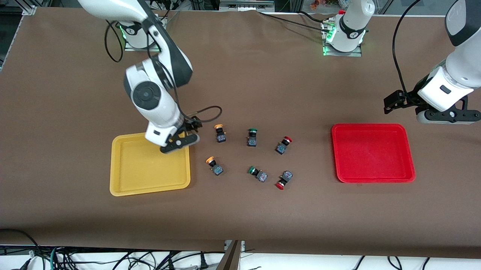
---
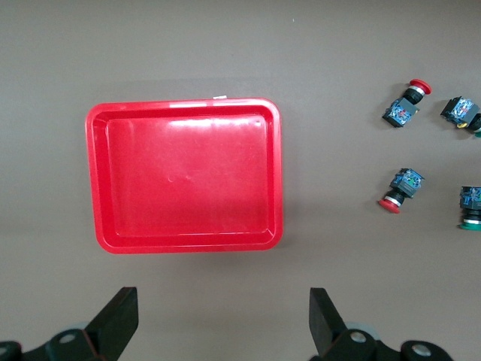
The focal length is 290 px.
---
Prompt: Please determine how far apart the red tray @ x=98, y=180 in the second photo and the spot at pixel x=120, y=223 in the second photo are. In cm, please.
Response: around 8.9cm

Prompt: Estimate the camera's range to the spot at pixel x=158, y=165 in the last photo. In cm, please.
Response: around 52.2cm

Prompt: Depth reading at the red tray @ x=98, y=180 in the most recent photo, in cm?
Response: around 50.2cm

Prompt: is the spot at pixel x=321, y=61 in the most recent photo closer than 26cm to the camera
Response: no

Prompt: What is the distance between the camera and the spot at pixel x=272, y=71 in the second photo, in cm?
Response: around 50.3cm

